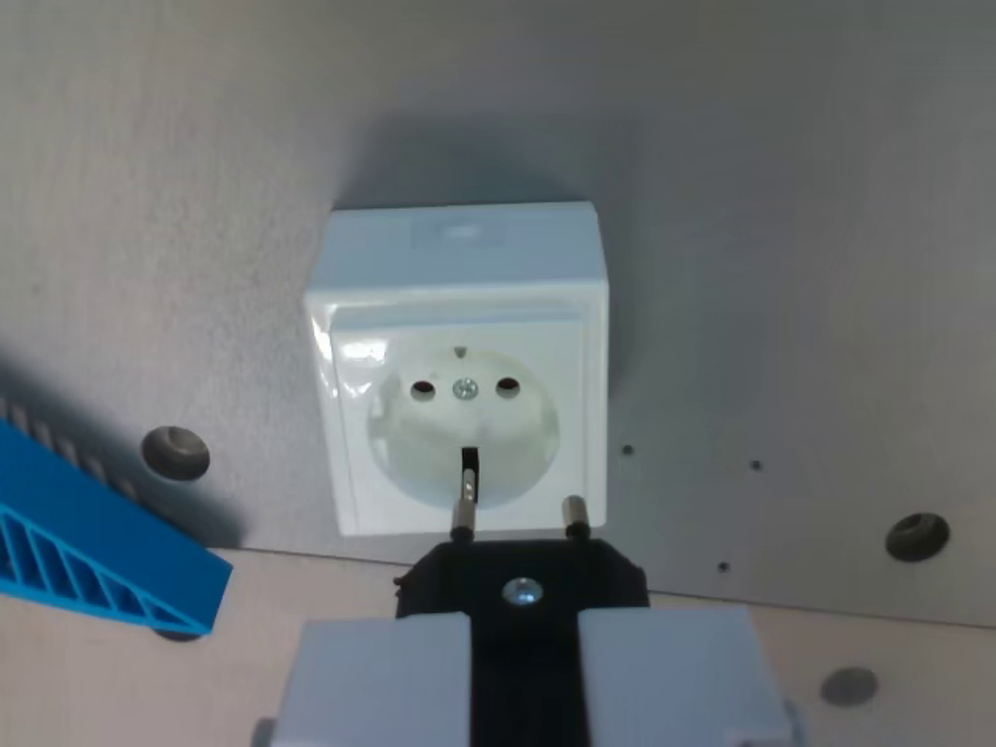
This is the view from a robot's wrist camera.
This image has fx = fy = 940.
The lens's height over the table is 21.8 cm.
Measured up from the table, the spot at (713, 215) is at 0.0 cm.
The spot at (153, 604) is 3.1 cm above the table.
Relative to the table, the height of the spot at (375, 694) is 14.7 cm.
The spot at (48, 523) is 3.2 cm above the table.
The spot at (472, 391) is 3.5 cm above the table.
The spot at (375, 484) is 5.1 cm above the table.
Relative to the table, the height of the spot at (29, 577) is 3.3 cm.
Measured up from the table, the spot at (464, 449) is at 3.6 cm.
